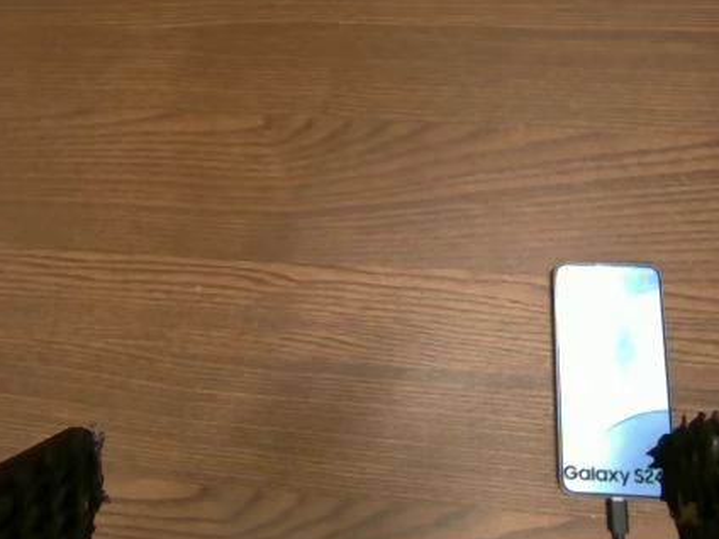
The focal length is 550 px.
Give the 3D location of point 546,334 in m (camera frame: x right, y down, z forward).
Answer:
(0.134, 0.047, 0.393)

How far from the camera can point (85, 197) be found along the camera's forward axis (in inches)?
17.43

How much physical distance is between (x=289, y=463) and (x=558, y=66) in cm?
37.0

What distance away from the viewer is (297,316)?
0.41 metres

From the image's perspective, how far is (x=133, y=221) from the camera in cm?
43.5

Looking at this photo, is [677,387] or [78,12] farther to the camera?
[78,12]

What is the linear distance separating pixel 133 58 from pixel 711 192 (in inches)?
18.88

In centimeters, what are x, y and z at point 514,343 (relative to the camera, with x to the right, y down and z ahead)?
(11.1, 5.3, 39.3)

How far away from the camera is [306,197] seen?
1.409 feet

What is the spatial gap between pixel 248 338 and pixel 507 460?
20.2cm

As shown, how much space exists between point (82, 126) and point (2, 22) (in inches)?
5.39

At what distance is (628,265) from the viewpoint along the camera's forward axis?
394 mm

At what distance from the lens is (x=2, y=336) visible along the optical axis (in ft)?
1.38

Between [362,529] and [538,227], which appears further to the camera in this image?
[538,227]

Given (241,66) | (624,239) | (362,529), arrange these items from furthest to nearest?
1. (241,66)
2. (624,239)
3. (362,529)

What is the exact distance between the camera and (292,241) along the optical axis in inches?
16.61

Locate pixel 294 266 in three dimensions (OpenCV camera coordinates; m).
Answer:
(-0.049, -0.002, 0.417)

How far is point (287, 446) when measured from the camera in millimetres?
387

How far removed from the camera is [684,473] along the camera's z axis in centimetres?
8.2

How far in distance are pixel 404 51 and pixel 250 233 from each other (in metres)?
0.20

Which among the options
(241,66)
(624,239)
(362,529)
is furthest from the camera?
(241,66)

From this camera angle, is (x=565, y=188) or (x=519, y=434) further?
(x=565, y=188)
